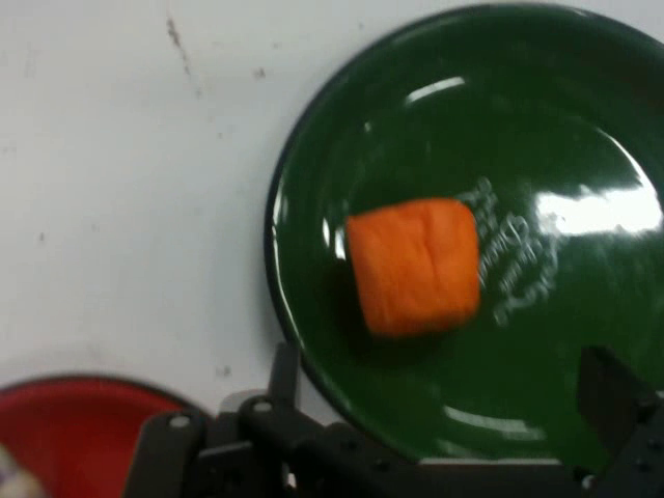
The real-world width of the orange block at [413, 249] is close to 5.3 centimetres.
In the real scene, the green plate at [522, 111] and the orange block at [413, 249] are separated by 11.1 centimetres, point to point.
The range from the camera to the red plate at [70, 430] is 29.2 centimetres.
